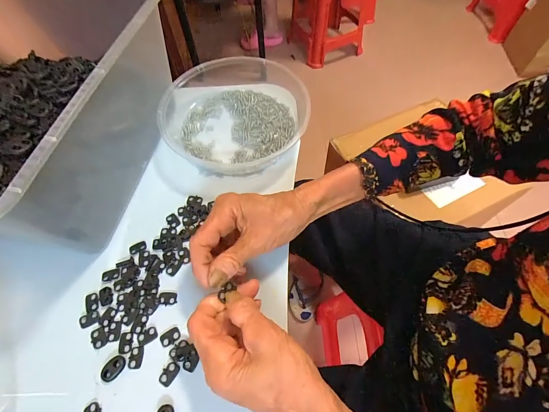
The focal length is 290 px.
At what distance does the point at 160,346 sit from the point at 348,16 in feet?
6.847

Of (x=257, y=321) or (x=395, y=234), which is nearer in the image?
(x=257, y=321)

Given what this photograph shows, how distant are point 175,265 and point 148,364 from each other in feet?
0.302

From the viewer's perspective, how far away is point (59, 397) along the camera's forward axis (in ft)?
0.817

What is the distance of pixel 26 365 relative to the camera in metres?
0.261

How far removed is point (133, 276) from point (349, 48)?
177.8cm

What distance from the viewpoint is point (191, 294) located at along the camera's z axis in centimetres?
29.0

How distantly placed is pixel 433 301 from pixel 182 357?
0.277 m

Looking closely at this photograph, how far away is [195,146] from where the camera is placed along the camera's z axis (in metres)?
0.376

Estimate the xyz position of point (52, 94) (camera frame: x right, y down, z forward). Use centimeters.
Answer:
(-23.6, -11.9, 30.4)

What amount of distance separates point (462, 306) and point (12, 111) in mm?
492

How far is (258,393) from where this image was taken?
197 mm

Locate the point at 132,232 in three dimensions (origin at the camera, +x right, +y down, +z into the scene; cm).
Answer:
(-16.2, 3.0, 32.6)

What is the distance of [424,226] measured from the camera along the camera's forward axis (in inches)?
18.66

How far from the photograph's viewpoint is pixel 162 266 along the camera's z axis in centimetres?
30.5

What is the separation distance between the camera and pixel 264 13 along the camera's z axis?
1784mm

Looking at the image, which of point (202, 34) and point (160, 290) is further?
point (202, 34)

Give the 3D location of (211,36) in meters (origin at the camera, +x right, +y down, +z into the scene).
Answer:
(-0.361, -0.972, 1.646)

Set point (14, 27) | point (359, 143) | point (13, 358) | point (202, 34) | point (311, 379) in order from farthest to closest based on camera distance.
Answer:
point (202, 34) → point (359, 143) → point (14, 27) → point (13, 358) → point (311, 379)

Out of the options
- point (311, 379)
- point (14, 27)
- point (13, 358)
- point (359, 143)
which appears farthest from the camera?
point (359, 143)

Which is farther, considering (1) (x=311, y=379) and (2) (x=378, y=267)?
(2) (x=378, y=267)

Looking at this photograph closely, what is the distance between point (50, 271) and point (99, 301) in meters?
0.061

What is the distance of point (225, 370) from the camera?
200 millimetres
